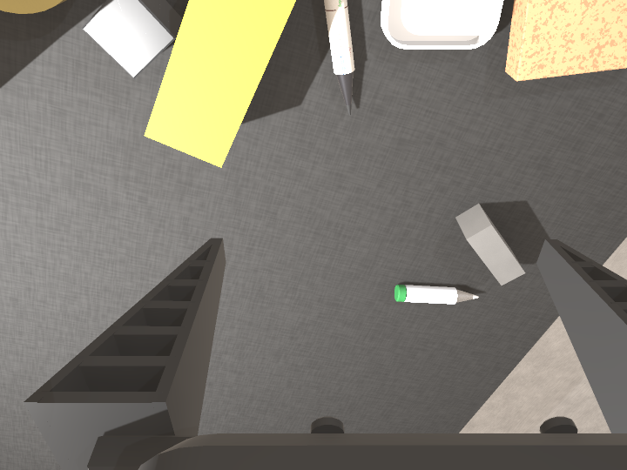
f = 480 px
Query: Which is at a greater distance from the camera, the marker at x=340, y=46 or the block at x=215, y=73? Use a full sentence.
Result: Of the marker at x=340, y=46 and the block at x=215, y=73, the one sitting further away is the marker.
Query: Compute the depth of the spot at x=201, y=165 in camera coordinates. Use a full sentence.
Result: The spot at x=201, y=165 sits 405 millimeters from the camera.
Query: Guess how far the spot at x=558, y=171 is from the lens. Use a full sentence.
Result: Judging by eye, the spot at x=558, y=171 is 422 millimeters from the camera.
Query: What depth would a depth sensor at the camera report for the spot at x=57, y=108? Use a full sentence.
Result: In this image, the depth of the spot at x=57, y=108 is roughly 372 millimeters.
Query: Find the depth of the spot at x=616, y=207. Use a full sentence.
Result: The spot at x=616, y=207 appears at a camera distance of 446 millimeters.
Query: Please estimate how far the spot at x=197, y=225 lies from the marker at x=340, y=46. Use a full sentence.
Result: The segment joining the spot at x=197, y=225 and the marker at x=340, y=46 has a length of 205 millimeters.
Query: distance from camera to the spot at x=197, y=225? Use a full sentence.
Result: The distance between the lens and the spot at x=197, y=225 is 441 millimeters.
